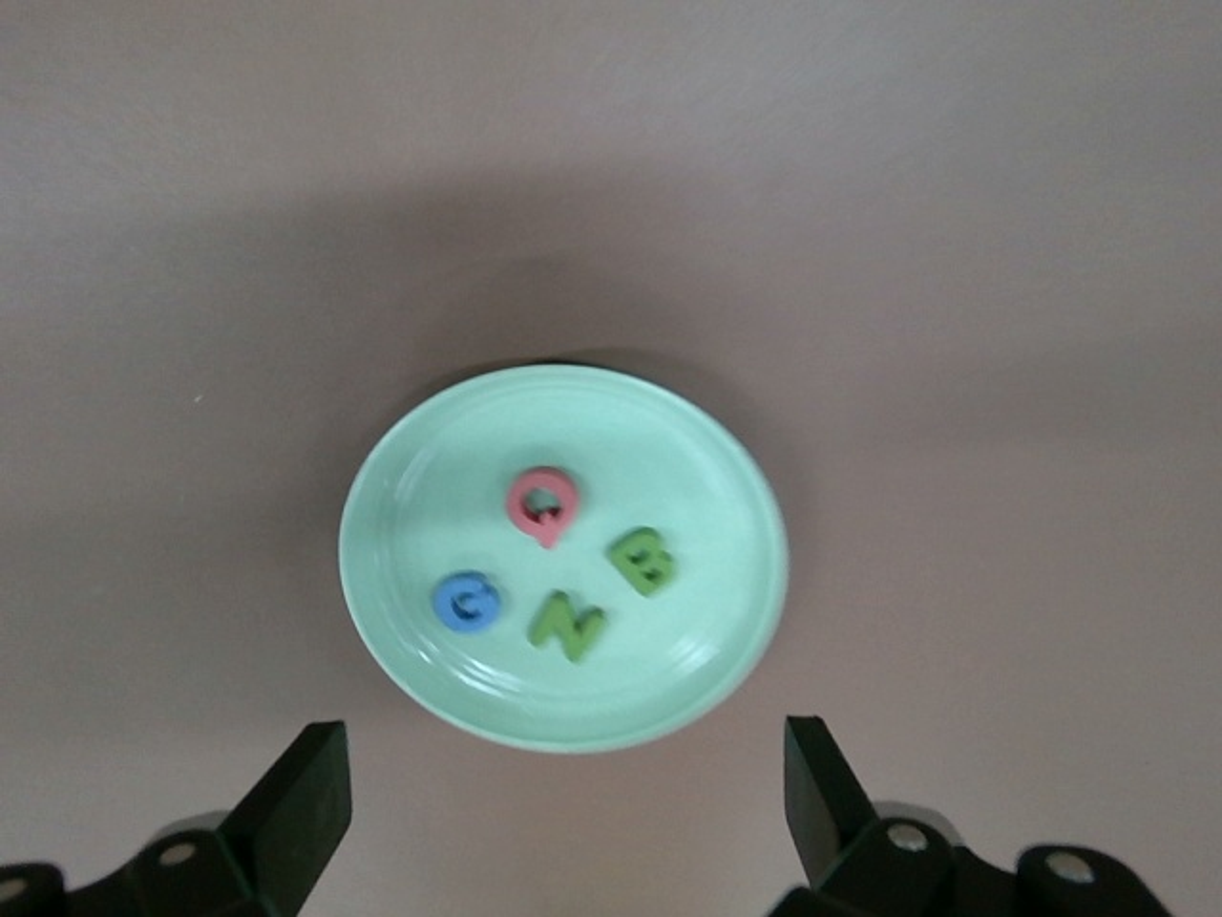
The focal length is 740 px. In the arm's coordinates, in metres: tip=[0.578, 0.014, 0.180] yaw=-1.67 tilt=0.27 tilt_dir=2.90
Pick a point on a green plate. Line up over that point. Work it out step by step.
Green plate: pixel (652, 463)
Going straight down, the gripper lands at: (602, 444)
Error right in the picture ≈ 0.022 m
Error up in the picture ≈ -0.009 m
Picture right, in the arm's axes = (cos(yaw), sin(yaw)) = (cos(-1.67), sin(-1.67)) = (-0.099, -0.995)
Picture up, in the arm's axes = (-sin(yaw), cos(yaw)) = (0.995, -0.099)
Move = error right * picture right + error up * picture up = 0.022 * (-0.099, -0.995) + (-0.009) * (0.995, -0.099) = (-0.011, -0.021) m
Goal = tip + move = (0.578, 0.014) + (-0.011, -0.021) = (0.567, -0.007) m
Distance to move = sqrt((-0.011)^2 + (-0.021)^2) = 0.024 m
Lined up already (within 0.02 m)? 0.024 >= 0.02, so no
